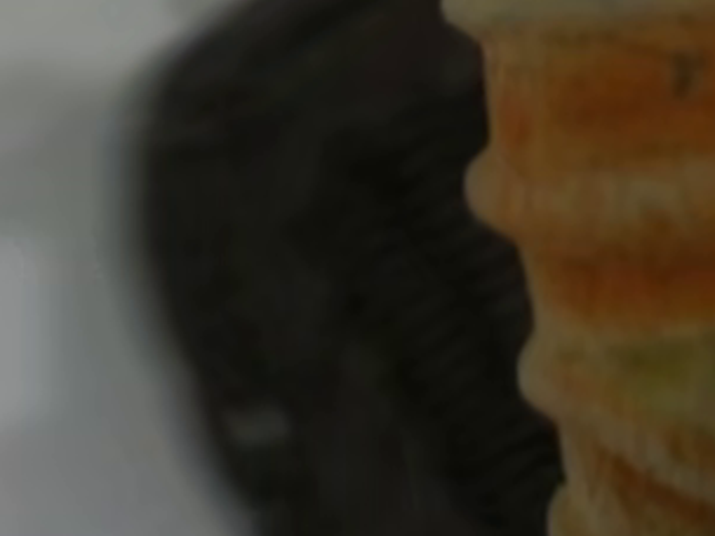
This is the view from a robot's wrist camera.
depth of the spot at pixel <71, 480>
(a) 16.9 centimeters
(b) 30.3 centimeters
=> (b) 30.3 centimeters
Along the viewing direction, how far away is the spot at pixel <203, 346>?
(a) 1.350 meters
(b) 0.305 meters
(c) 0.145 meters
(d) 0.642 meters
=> (b) 0.305 meters
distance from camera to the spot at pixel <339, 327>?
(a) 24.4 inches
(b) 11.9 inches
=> (b) 11.9 inches
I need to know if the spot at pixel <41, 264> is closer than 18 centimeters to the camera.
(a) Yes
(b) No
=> (b) No
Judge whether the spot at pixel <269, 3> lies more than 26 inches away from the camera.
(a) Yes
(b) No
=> (b) No
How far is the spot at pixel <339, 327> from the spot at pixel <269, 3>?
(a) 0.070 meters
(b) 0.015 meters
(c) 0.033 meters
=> (a) 0.070 meters
